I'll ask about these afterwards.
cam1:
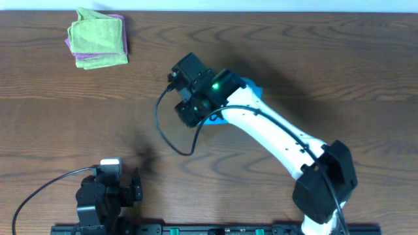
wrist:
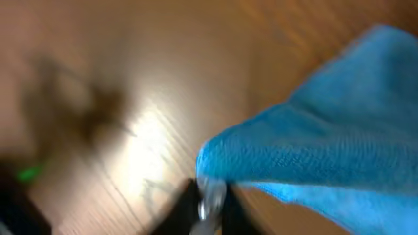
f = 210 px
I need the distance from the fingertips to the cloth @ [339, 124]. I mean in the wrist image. 0.168 meters
